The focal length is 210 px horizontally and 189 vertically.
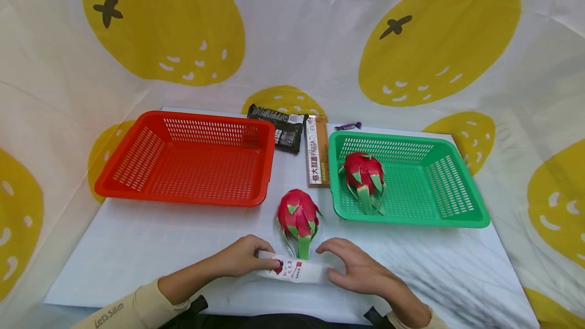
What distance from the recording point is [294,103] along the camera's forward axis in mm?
683

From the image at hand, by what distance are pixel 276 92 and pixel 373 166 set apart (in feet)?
1.250

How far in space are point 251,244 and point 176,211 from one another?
251mm

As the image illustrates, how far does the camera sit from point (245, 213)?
530mm

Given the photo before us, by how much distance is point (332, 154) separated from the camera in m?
0.531

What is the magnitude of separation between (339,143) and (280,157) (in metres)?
0.180

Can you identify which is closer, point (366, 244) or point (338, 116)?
point (366, 244)

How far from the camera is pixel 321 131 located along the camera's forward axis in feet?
2.191

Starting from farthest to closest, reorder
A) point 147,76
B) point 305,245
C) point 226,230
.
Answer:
point 147,76, point 226,230, point 305,245

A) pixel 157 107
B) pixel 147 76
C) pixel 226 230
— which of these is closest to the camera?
pixel 226 230

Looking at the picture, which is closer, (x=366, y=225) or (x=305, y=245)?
(x=305, y=245)

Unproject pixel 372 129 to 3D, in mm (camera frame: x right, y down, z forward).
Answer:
(278, -135, 741)

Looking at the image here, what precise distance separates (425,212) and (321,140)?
0.358 metres

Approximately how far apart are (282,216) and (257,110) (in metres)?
0.392

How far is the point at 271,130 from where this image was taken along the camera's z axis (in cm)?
54.8

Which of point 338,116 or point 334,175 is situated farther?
point 338,116

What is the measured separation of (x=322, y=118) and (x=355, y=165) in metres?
0.251

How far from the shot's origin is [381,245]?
0.520m

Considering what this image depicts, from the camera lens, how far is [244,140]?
2.108ft

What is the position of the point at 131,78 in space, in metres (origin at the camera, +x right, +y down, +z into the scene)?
(-0.416, -0.244, 0.545)

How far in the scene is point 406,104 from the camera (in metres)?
0.651

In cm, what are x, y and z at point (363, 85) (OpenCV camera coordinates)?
(19.7, -24.4, 59.5)

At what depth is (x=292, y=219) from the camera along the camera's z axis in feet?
1.462
